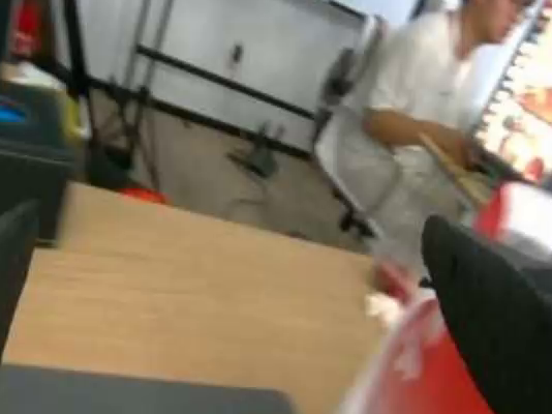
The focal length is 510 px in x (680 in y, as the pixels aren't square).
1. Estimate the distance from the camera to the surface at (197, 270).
670 mm
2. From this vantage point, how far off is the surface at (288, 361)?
638 mm
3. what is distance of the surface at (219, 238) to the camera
758 mm
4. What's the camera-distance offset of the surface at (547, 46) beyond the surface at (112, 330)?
959 mm
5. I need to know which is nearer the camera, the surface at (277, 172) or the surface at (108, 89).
The surface at (108, 89)
